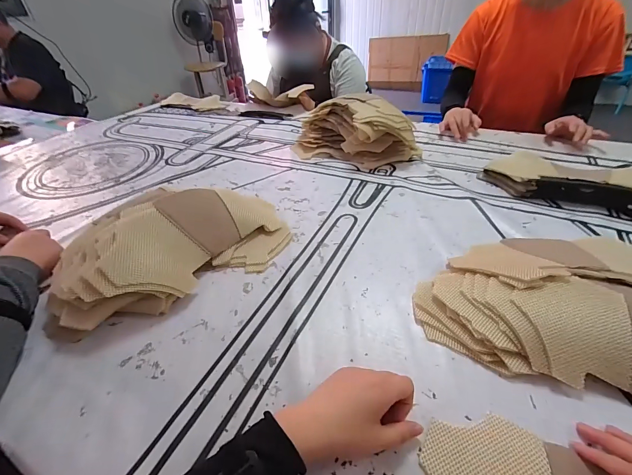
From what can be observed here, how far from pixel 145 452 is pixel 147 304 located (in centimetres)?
19.1

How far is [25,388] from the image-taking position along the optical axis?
0.374 metres

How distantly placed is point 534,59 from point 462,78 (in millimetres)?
221

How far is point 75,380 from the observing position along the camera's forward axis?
1.236ft

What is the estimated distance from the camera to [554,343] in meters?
0.355

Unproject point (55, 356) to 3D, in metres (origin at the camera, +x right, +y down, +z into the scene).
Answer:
(-0.345, 0.158, 0.406)

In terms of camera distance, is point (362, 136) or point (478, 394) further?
point (362, 136)

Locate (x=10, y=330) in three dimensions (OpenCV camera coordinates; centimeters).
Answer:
(-39.2, 11.9, 39.4)

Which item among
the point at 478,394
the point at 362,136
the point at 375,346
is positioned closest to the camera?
the point at 478,394

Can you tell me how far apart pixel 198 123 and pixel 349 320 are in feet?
3.309

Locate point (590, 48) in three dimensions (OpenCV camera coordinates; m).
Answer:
(0.838, -0.576, 0.936)

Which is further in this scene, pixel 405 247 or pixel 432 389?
pixel 405 247

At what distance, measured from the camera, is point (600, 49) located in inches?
36.73

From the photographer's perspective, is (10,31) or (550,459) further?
(10,31)

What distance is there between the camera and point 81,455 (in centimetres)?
31.7

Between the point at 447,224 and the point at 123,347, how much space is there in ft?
1.872

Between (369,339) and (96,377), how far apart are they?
347 millimetres

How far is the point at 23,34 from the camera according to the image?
5.061ft

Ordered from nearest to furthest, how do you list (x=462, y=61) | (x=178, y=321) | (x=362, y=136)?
(x=178, y=321)
(x=362, y=136)
(x=462, y=61)

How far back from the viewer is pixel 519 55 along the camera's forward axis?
3.347 ft

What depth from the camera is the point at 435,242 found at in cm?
55.5

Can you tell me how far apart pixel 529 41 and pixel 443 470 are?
1.244 m

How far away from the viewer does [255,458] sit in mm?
255
